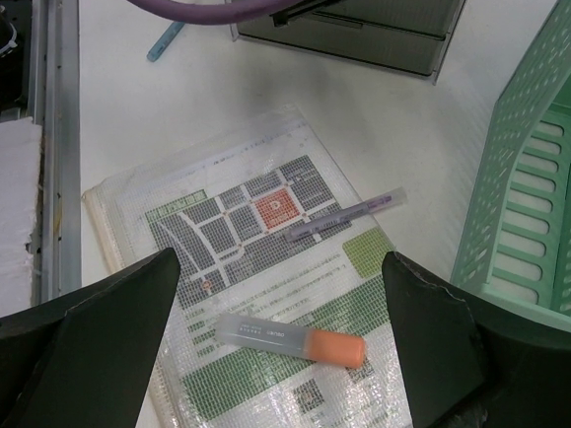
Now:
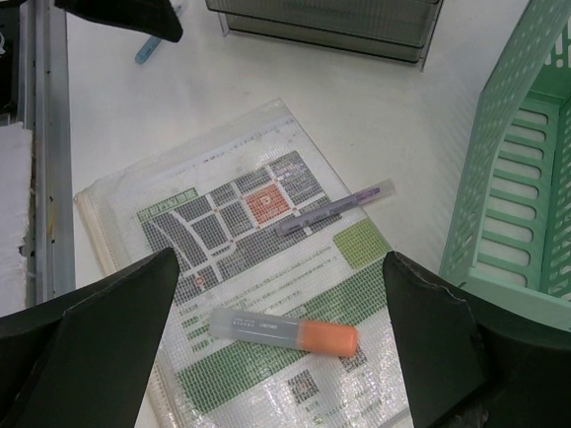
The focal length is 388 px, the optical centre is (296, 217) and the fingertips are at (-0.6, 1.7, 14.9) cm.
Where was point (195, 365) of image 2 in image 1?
[200, 370]
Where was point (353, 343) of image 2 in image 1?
[360, 354]
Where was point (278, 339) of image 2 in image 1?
[285, 347]
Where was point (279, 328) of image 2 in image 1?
[286, 336]
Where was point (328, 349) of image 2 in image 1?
[335, 359]
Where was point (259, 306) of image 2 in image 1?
[266, 312]
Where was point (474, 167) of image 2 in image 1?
[489, 178]
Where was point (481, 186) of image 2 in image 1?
[497, 199]
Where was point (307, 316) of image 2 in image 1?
[314, 324]
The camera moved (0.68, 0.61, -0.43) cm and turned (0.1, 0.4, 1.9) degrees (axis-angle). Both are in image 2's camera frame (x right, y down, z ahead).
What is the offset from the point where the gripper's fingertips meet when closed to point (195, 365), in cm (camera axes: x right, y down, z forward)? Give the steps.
Same point in image 1: (200, 370)
Lens distortion: small
Corrected for the turn = (200, 370) rotated by (-0.1, -0.4, -1.9) degrees = (202, 374)
Shift in y = 374 - 365 = 9 px, too small to triangulate
Depth by eye ~ 31.0 cm
Right of the camera = (x - centre x) * depth / focal length = (195 - 296) * 31.0 / 388 = -8.1 cm
Down from the camera = (y - centre y) * depth / focal length = (365 - 217) * 31.0 / 388 = 11.8 cm
From the fingertips = (right, down, depth) - fingertips = (-8.1, 11.8, 31.0) - (-0.6, 1.7, 14.9) = (-7.5, 10.1, 16.1) cm
Would closing now pinch that exact spot? no
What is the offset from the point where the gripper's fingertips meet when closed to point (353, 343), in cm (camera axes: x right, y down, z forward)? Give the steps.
Same point in image 1: (360, 354)
Lens distortion: small
Corrected for the turn = (360, 354) rotated by (-0.1, -0.4, -1.9) degrees = (362, 352)
Shift in x = 362 - 353 = 9 px, too small to triangulate
Depth by eye ~ 29.6 cm
Right of the camera = (x - centre x) * depth / focal length = (353 - 296) * 29.6 / 388 = 4.3 cm
Down from the camera = (y - centre y) * depth / focal length = (343 - 217) * 29.6 / 388 = 9.6 cm
From the fingertips = (right, down, depth) - fingertips = (4.3, 9.6, 29.6) - (-0.6, 1.7, 14.9) = (4.9, 7.9, 14.7) cm
Would closing now pinch that exact spot? no
